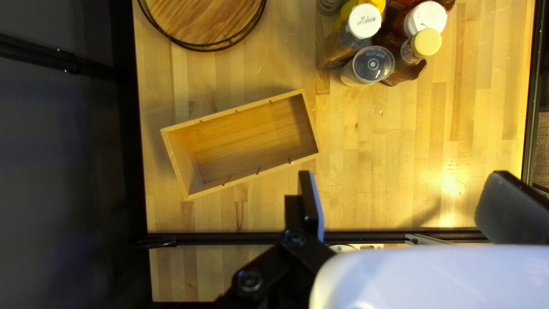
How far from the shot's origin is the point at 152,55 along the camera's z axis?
59.3 cm

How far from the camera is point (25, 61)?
52.7cm

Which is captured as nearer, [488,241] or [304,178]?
[304,178]

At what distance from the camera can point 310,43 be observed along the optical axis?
0.583m

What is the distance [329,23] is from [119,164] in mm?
614

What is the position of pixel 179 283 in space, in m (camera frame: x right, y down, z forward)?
(-0.204, 0.268, 0.653)

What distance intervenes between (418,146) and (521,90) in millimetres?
221

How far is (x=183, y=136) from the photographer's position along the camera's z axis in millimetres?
573

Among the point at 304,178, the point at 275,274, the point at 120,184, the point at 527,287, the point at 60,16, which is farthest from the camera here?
the point at 120,184

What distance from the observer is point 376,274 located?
73mm

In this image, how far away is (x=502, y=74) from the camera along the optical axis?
1.900 ft

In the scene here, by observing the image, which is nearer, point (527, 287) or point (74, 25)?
point (527, 287)

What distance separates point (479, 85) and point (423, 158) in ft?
0.577

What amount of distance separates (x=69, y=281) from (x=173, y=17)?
557 mm

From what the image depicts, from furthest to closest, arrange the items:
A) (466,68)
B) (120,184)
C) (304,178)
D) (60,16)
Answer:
(120,184) > (60,16) > (466,68) > (304,178)

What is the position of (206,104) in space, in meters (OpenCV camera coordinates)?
(-0.134, -0.111, 0.603)

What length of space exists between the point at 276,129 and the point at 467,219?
0.434m

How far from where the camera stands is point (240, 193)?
623mm

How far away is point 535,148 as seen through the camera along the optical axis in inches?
23.46

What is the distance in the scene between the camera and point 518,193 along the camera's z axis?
0.126 m

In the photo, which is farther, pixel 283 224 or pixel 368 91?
pixel 283 224

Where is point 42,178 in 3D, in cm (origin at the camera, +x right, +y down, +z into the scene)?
(-42.6, 3.4, 55.3)

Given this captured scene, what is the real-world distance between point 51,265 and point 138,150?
1.211 ft
